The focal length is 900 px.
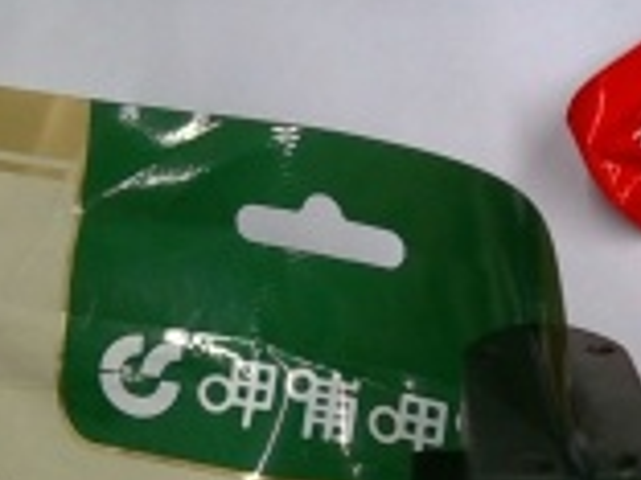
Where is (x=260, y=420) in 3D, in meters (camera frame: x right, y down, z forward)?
(-0.010, 0.033, 0.162)

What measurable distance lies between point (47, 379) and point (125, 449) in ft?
0.06

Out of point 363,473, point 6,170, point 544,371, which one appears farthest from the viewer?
point 6,170

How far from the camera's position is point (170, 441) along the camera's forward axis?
0.16m

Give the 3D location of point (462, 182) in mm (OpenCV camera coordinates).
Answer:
(25, -10, 159)

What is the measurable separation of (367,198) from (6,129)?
6.9cm

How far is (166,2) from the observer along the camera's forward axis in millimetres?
201

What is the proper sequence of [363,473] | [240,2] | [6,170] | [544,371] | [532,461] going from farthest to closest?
[240,2]
[6,170]
[363,473]
[544,371]
[532,461]

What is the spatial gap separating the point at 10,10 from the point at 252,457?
0.11 meters

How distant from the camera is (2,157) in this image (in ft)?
0.58

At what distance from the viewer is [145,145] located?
0.17 metres

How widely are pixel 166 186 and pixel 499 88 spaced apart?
0.226 feet

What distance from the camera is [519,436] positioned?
8.4cm

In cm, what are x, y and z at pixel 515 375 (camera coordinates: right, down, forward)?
(2.3, 1.6, 10.4)

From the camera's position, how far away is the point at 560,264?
0.17 m

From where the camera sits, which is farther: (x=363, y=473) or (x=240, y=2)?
(x=240, y=2)

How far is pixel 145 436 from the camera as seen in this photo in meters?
0.16

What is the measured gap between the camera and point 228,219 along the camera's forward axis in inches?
6.68

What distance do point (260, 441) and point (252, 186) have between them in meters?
0.05

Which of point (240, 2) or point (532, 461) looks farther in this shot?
point (240, 2)

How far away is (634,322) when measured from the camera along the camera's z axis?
16.5cm

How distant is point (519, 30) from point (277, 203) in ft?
0.21

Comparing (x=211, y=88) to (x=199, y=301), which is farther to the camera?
(x=211, y=88)
